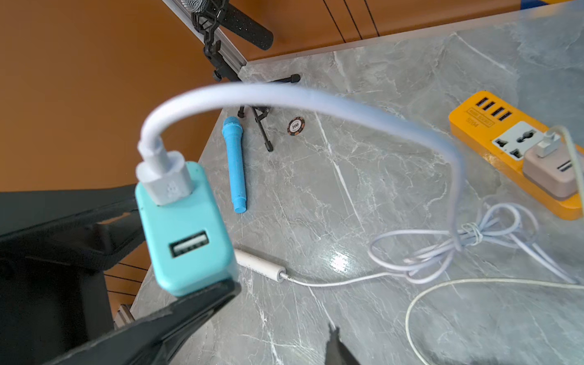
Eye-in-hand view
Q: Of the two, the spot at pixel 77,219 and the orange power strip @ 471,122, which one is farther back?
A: The orange power strip @ 471,122.
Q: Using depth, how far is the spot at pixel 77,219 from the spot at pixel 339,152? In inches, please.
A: About 17.4 in.
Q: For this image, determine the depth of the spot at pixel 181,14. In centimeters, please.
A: About 68.4 cm.
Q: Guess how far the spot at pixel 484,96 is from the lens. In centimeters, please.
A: About 39.0 cm.
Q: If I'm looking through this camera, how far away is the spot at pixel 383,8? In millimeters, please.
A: About 537 mm.
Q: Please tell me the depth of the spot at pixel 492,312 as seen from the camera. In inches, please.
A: About 12.7 in.
